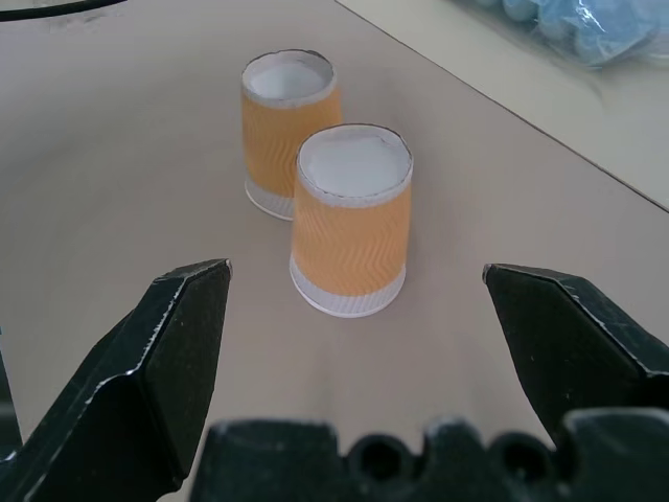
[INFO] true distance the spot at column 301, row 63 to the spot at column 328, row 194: 10.3 centimeters
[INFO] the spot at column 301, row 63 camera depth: 24.3 centimeters
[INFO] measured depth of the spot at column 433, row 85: 38.2 centimeters
